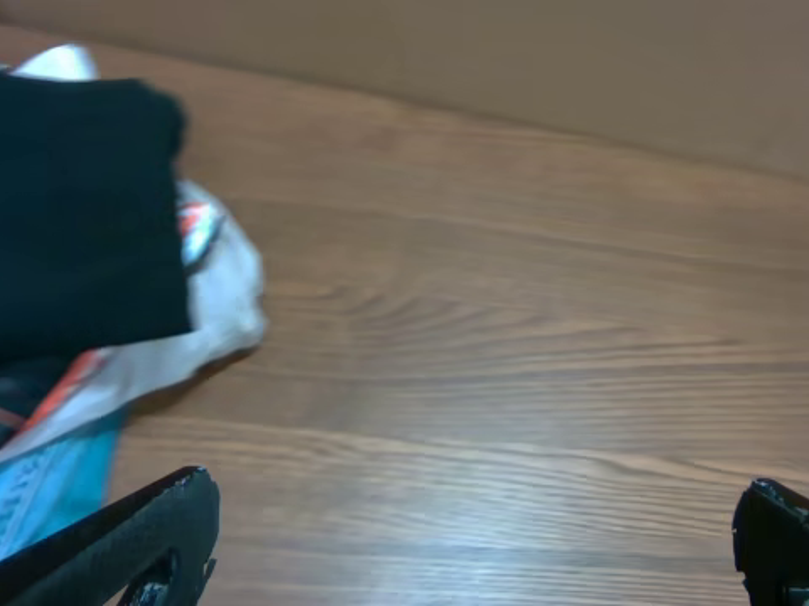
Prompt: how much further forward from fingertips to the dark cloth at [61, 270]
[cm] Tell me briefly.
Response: Around 16.3 centimetres forward.

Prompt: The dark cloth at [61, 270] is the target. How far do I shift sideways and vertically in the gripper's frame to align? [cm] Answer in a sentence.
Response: It's 19.5 centimetres to the left and 2.5 centimetres down.

